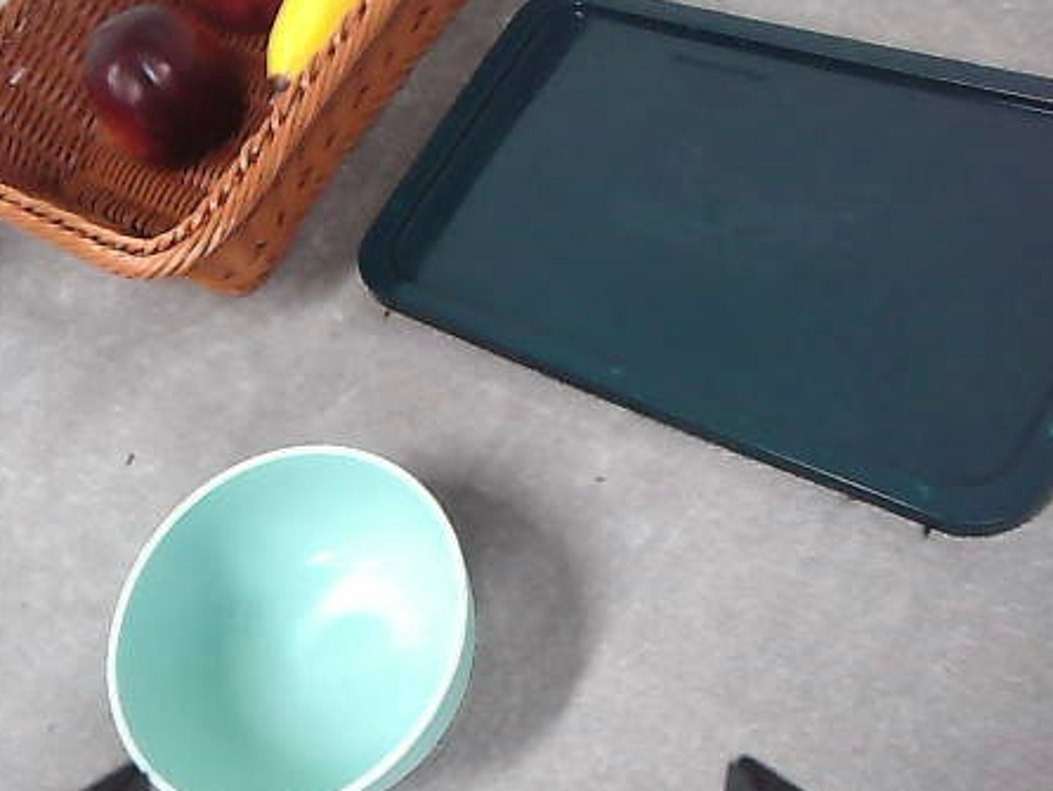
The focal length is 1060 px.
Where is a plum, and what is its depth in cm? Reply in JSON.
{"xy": [161, 83], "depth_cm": 44.1}
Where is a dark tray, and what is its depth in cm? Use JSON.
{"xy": [773, 239], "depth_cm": 37.5}
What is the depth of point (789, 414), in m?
0.348
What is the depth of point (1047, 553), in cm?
30.9
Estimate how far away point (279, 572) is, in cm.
36.8
